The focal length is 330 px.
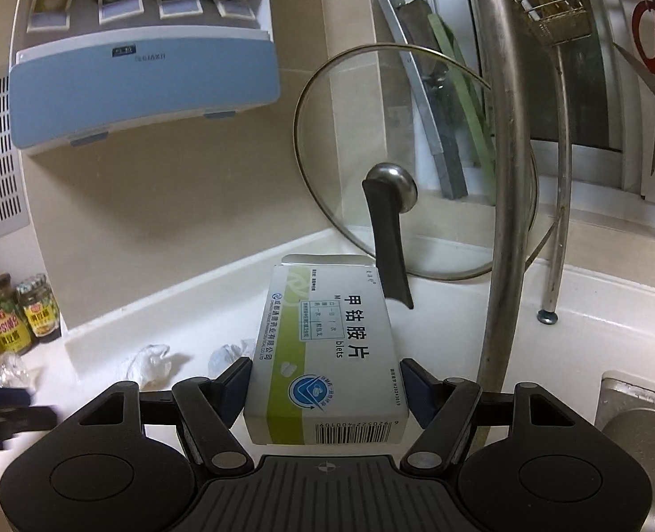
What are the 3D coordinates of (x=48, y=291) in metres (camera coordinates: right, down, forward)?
(-0.441, 0.034, 0.391)

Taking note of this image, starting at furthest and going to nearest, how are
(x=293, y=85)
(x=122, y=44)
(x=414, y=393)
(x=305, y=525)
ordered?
(x=293, y=85) → (x=122, y=44) → (x=414, y=393) → (x=305, y=525)

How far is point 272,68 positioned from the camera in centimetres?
34.6

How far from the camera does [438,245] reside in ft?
1.536

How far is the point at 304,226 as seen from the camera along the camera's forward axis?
0.532 m

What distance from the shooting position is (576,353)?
275mm

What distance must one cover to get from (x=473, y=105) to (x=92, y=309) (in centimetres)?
52.8

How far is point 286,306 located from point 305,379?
4.6 centimetres

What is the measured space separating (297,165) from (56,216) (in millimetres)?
347

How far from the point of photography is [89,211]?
298 millimetres

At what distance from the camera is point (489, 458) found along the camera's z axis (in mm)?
52

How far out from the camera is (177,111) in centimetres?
28.4

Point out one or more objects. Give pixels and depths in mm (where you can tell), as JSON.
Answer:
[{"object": "glass lid", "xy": [390, 194]}, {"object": "white counter", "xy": [595, 332], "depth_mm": 295}, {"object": "curved tap", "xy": [505, 199], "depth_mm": 126}, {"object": "medicine box", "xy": [327, 355], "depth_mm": 130}]

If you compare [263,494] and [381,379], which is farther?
[381,379]

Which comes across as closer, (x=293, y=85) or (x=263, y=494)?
(x=263, y=494)

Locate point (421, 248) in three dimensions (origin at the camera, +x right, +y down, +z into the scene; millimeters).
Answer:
(140, -27, 486)

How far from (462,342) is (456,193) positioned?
8.92 inches

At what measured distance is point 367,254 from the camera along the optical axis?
0.531 m
